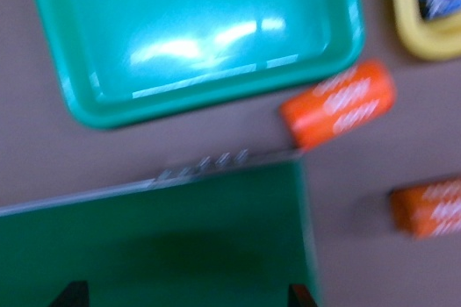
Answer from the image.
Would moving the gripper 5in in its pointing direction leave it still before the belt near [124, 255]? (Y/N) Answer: N.
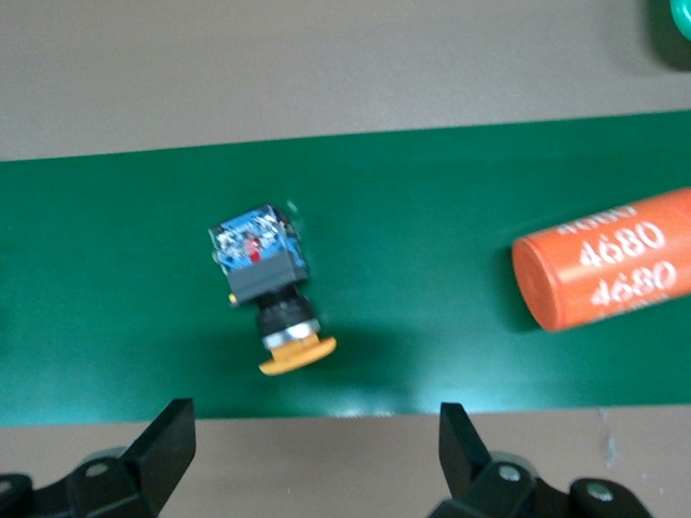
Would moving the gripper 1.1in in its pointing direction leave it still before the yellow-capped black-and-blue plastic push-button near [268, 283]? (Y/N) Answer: Y.
